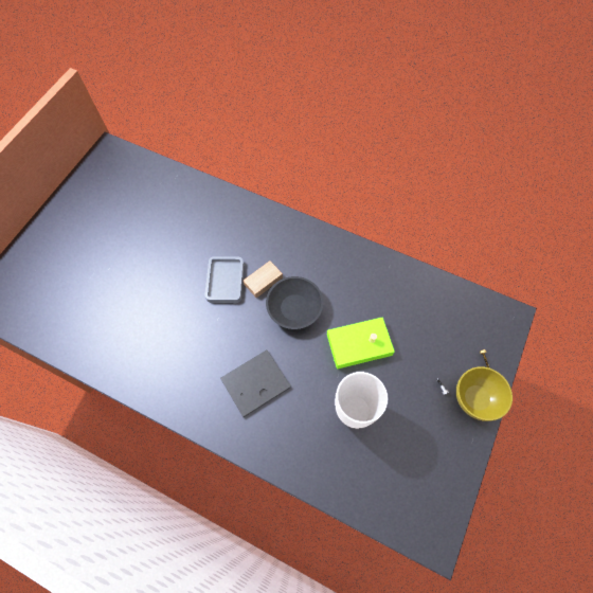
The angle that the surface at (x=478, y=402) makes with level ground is 0°.
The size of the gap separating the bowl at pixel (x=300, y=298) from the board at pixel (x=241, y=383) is 56 mm.
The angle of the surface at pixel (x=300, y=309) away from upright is 90°.
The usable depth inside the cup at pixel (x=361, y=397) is 126 mm.
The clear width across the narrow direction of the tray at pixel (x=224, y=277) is 65 mm.
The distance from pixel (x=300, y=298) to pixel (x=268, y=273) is 87 mm.
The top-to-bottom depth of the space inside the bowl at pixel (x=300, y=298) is 29 mm.
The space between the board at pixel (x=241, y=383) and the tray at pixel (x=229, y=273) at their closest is 127 mm.
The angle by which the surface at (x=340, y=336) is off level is 0°.
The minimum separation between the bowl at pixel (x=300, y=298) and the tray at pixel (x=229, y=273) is 60 mm.
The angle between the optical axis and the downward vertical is 24°.
